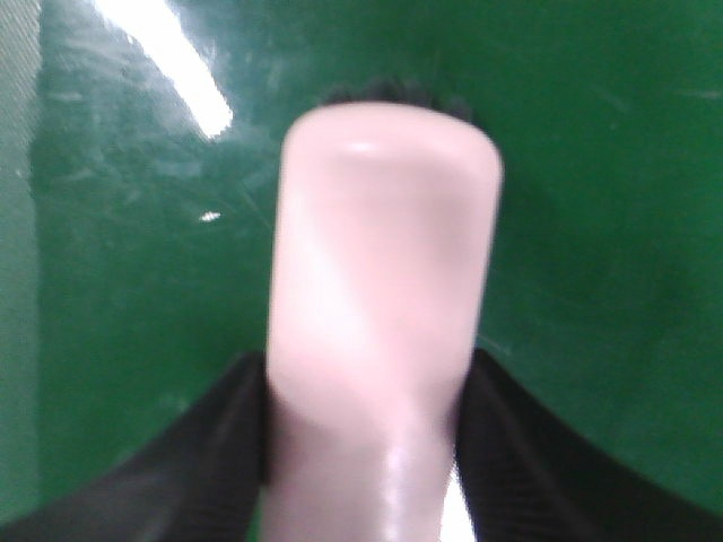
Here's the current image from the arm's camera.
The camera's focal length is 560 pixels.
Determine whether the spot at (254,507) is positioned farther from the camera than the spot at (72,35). no
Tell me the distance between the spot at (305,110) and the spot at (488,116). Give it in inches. 1.9 inches
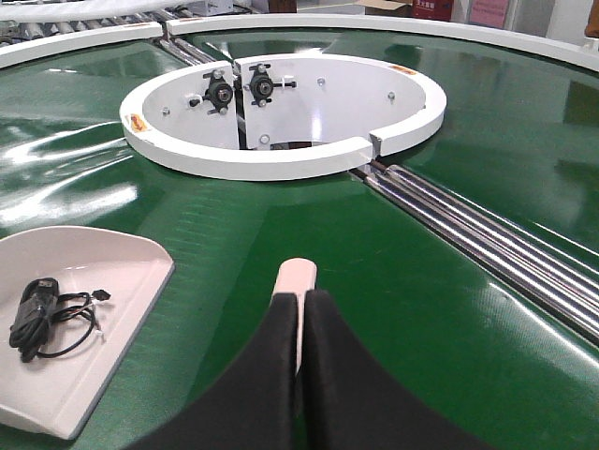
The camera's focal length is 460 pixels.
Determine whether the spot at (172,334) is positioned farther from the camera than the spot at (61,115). no
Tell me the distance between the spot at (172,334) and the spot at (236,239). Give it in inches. 6.3 inches
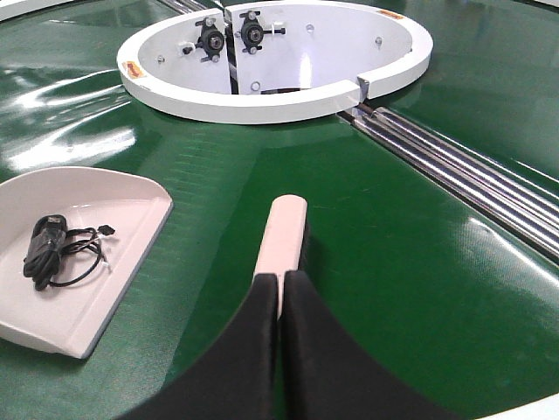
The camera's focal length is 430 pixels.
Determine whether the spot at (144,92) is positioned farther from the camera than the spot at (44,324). yes
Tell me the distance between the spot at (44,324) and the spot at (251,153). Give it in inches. 13.3 inches
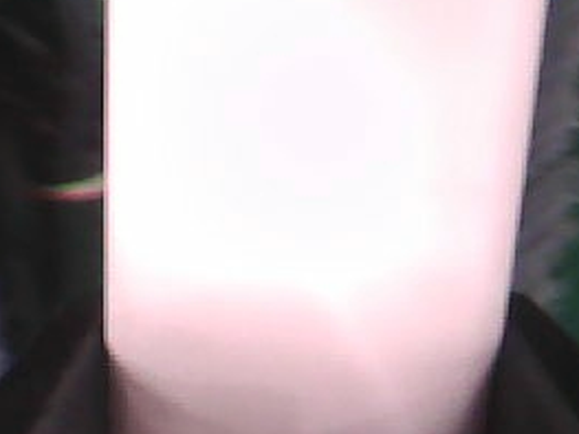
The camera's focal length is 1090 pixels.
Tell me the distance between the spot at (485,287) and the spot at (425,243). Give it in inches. 0.4 inches
